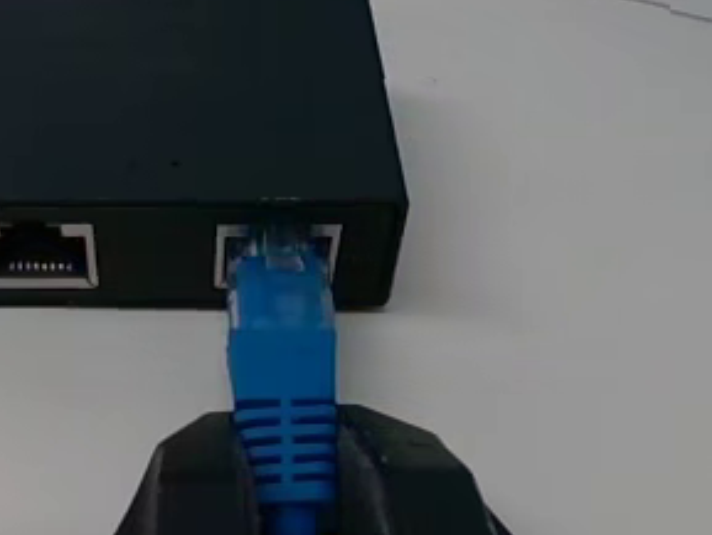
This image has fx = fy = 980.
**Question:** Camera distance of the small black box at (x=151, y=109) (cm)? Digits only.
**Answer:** 11.1

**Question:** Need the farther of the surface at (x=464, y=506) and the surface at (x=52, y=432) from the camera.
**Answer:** surface at (x=52, y=432)

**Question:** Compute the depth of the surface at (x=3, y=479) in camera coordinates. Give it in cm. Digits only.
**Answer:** 10.1

